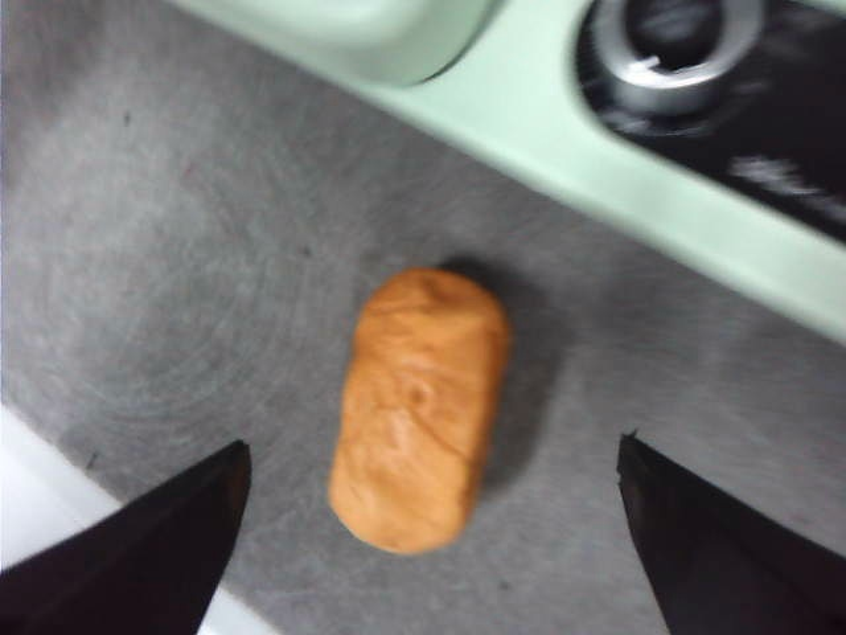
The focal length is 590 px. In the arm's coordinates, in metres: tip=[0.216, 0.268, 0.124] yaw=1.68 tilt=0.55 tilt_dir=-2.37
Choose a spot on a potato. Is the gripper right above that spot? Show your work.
Potato: pixel (421, 409)
Spot straight below the gripper: (531, 412)
Offset right in the picture ≈ -0.025 m
Offset up in the picture ≈ 0.005 m
Picture right, in the arm's axes = (cos(yaw), sin(yaw)) = (cos(1.68), sin(1.68)) = (-0.109, 0.994)
Picture up, in the arm's axes = (-sin(yaw), cos(yaw)) = (-0.994, -0.109)
Move = offset right · picture right + offset up · picture up = -0.025 · (-0.109, 0.994) + 0.005 · (-0.994, -0.109) = (-0.002, -0.025) m
New position = tip + move = (0.216, 0.268) + (-0.002, -0.025) = (0.214, 0.243) m
Distance to move = √((-0.002)² + (-0.025)²) = 0.025 m
Lined up (within 0.02 m)? 0.025 ≥ 0.02, so no
